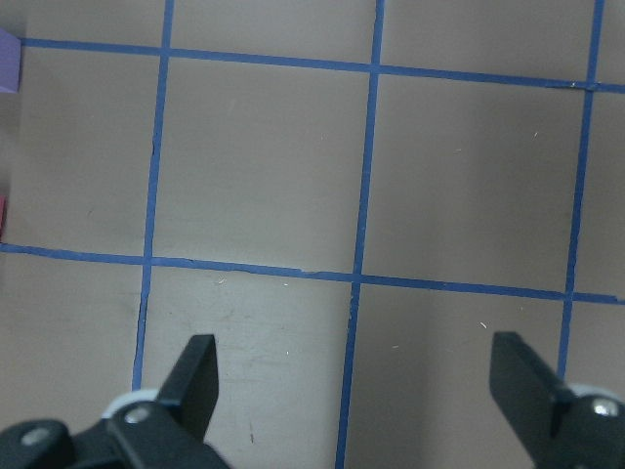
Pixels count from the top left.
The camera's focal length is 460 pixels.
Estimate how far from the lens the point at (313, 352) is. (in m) 0.518 meters
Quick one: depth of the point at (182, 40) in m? 0.516 meters
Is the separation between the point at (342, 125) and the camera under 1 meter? yep
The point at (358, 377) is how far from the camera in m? 0.518 meters
